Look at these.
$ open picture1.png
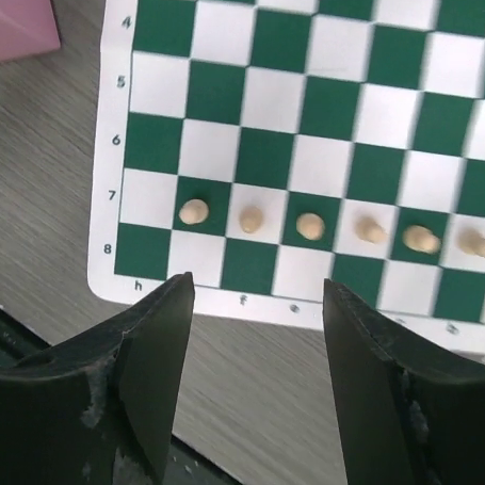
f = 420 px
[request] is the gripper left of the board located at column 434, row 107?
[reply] yep
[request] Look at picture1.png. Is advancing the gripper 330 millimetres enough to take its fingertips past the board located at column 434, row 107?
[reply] yep
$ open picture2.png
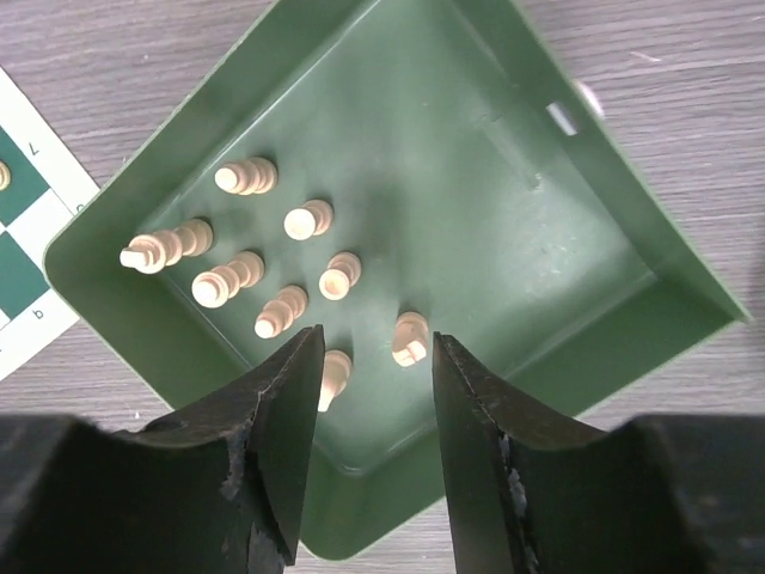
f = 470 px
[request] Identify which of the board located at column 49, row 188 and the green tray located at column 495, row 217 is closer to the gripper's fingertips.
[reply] the green tray
